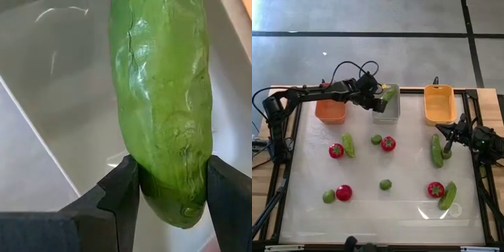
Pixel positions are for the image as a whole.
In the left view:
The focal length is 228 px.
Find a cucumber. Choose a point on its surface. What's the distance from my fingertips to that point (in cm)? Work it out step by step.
Where the fingertips would meet: at (173, 167), depth: about 11.0 cm
Cucumber: at (162, 112), depth: about 8.3 cm
Forward = object depth - fingertip depth = 8.3 - 11.0 = -2.7 cm
Right of the fingertips: about -0.6 cm
Down from the fingertips: about -2.5 cm
Distance = sqrt(forward^2 + right^2 + down^2) = sqrt((-2.7)^2 + (-0.6)^2 + (-2.5)^2) = 3.7 cm
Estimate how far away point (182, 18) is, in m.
0.081
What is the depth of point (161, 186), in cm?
8.8
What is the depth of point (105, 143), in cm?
17.6
